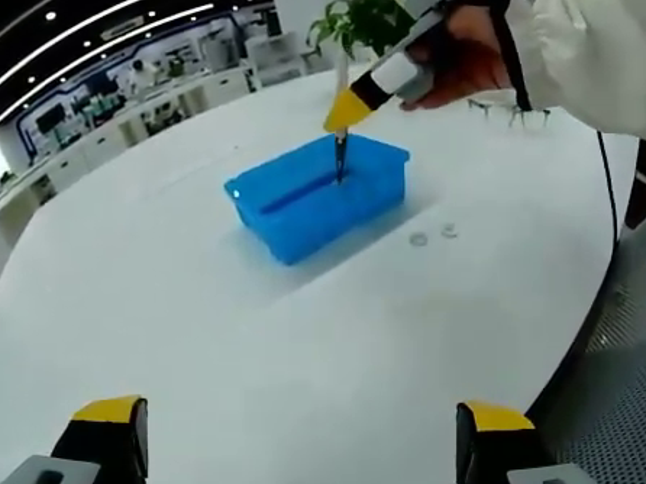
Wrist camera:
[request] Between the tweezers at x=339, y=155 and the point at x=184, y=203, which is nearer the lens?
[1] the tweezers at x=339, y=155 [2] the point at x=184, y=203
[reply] 1
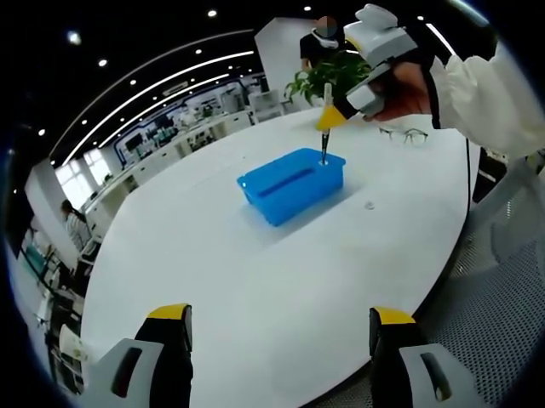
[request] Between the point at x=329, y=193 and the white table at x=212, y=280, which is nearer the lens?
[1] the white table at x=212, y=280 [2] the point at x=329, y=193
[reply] 1
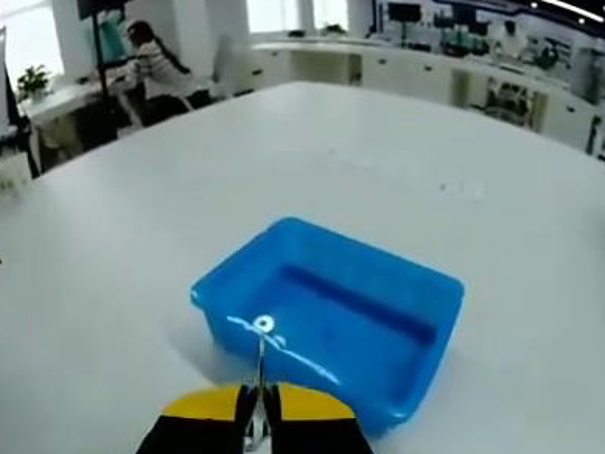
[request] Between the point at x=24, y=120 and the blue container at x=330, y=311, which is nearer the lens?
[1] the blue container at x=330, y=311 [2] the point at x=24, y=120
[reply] 1
